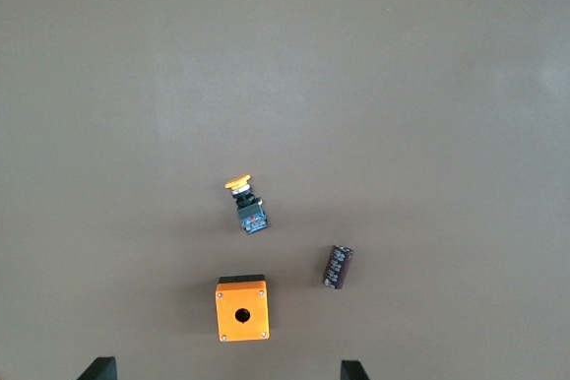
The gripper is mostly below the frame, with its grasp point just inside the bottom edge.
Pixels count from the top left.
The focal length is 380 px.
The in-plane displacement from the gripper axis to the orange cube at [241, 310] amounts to 9 mm to the left and 101 mm down.
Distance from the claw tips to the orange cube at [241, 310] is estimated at 396 mm.
